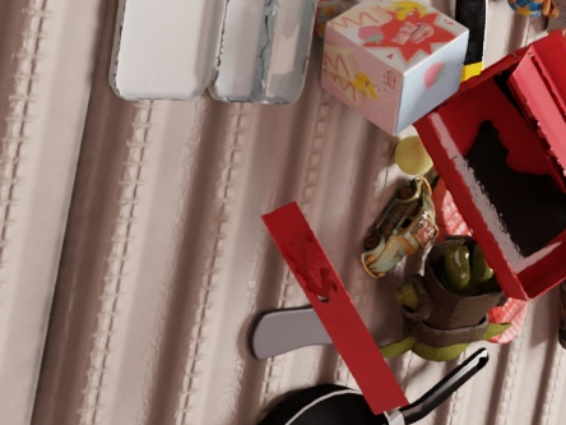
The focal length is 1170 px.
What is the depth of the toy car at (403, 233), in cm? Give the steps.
Opposite edges: (432, 188), (368, 274)
Actual size parallel to the image plane ~ 10.7 cm
Size in the image = sqrt((432 - 368)**2 + (274 - 188)**2) = 107 px
Distance from the camera = focal length * actual size / size in the image = 1170 * 10.7 / 107 = 117.0 cm
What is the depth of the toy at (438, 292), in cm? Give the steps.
Opposite edges: (396, 298), (506, 298)
Actual size parallel to the image plane ~ 11.2 cm
Size in the image = 506 - 396 = 110 px
Distance from the camera = focal length * actual size / size in the image = 1170 * 11.2 / 110 = 119.1 cm
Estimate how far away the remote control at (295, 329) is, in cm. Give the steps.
Opposite edges: (247, 345), (325, 327)
Actual size parallel to the image plane ~ 7.6 cm
Size in the image = sqrt((325 - 247)**2 + (345 - 327)**2) = 80 px
Distance from the camera = focal length * actual size / size in the image = 1170 * 7.6 / 80 = 111.2 cm
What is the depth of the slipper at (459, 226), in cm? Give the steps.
Opposite edges: (439, 179), (512, 342)
Actual size parallel to the image plane ~ 19.4 cm
Size in the image = sqrt((512 - 439)**2 + (342 - 179)**2) = 179 px
Distance from the camera = focal length * actual size / size in the image = 1170 * 19.4 / 179 = 126.8 cm
